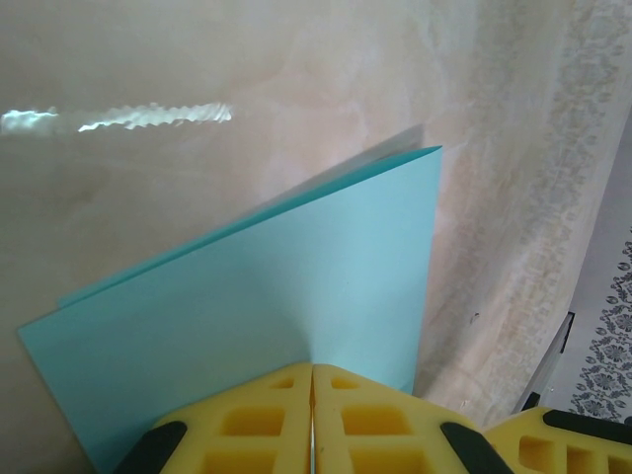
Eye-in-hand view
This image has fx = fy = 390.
Ranking the flat doubled sheet at 258,297 and pixel 562,253 by depth, the farther comes out as pixel 562,253.
Seen from the camera, pixel 347,222 lies at a depth of 0.09 m.
As for pixel 603,35 and pixel 307,179, the farther away is pixel 603,35.
Relative to the camera, pixel 530,331 sits at a depth of 0.35 m.
The estimated distance from the flat doubled sheet at 258,297 to pixel 562,253 is 0.39 m.
The distance from the camera to pixel 331,401 is 0.07 m.
The distance between the camera and pixel 299,352 comes out to 0.09 m.
